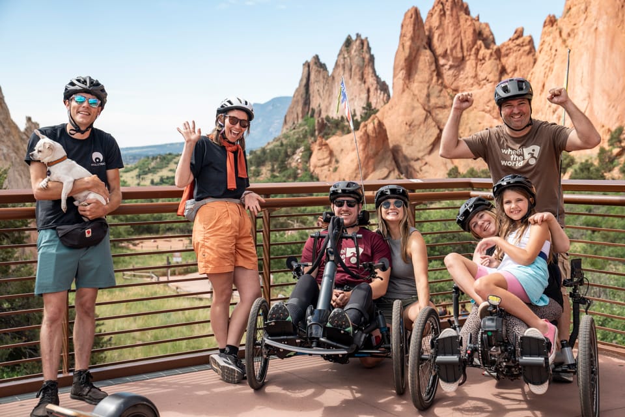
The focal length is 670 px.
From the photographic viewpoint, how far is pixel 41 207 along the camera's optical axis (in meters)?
3.95

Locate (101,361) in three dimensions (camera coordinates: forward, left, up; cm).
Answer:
(1619, 509, -369)

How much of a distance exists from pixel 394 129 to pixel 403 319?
57832 millimetres

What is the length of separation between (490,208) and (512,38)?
64.1m

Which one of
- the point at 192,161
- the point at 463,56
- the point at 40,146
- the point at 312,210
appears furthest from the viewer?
the point at 463,56

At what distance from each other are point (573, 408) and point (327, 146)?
59.9 m

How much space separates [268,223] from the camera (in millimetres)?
5168

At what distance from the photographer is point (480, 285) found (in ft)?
12.0

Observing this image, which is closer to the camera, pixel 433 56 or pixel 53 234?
pixel 53 234

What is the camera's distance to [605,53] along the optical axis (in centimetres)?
4419

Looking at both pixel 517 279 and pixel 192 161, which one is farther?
pixel 192 161

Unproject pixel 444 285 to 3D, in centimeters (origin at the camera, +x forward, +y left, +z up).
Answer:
(2678, -530, -309)

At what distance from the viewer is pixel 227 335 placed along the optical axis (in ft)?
15.1

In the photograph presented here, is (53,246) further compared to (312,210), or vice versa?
(312,210)

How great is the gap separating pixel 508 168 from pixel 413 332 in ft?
4.52

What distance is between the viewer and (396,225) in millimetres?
4645

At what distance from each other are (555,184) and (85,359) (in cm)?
315

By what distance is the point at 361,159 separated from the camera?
2208 inches

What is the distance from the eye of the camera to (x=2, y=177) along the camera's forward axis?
84.9 feet

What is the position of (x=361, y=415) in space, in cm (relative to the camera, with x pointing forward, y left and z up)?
(389, -28, -120)

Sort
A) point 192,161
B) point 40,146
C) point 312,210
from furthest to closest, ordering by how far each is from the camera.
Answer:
point 312,210 > point 192,161 > point 40,146

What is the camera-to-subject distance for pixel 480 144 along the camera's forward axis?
178 inches

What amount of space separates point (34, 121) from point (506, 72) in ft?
136
